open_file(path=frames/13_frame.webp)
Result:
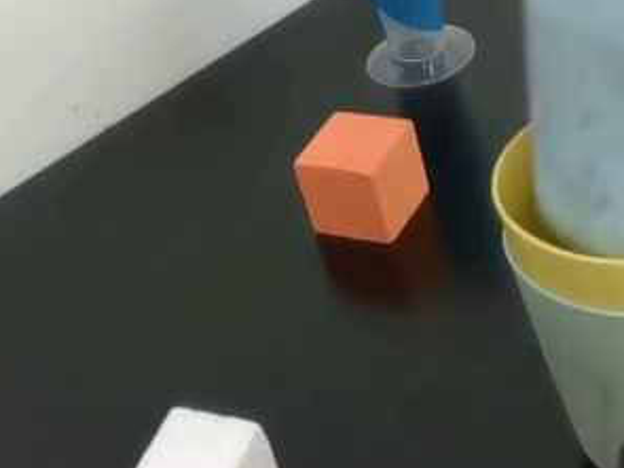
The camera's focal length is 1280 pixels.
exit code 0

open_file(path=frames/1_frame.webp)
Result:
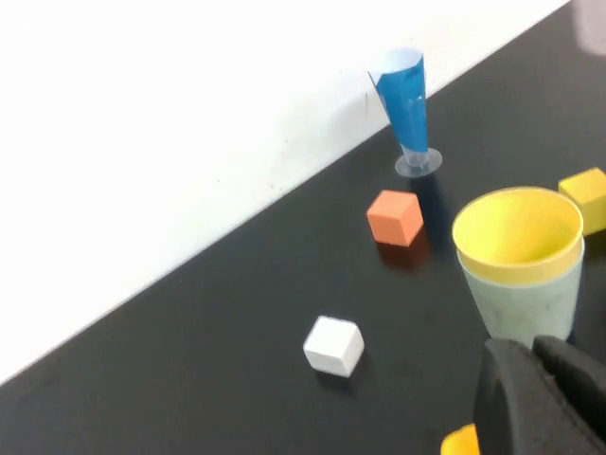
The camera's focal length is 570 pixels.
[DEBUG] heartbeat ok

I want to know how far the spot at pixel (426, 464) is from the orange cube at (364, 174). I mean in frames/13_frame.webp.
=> About 0.12 m.
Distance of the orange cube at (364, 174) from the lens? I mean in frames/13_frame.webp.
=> Roughly 0.48 m from the viewpoint.
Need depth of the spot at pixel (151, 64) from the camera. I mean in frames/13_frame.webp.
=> That's 0.64 m.
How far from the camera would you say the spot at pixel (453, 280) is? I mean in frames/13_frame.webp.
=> Around 0.48 m.
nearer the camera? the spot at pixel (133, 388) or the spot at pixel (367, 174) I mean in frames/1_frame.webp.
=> It's the spot at pixel (133, 388).
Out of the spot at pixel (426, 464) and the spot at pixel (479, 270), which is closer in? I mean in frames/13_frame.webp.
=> The spot at pixel (426, 464) is closer to the camera.
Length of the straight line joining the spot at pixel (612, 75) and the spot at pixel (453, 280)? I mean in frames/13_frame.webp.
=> About 0.20 m.
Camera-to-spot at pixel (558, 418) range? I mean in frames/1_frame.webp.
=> Looks like 0.08 m.
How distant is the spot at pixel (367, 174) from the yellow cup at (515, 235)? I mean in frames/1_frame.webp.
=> That's roughly 0.27 m.
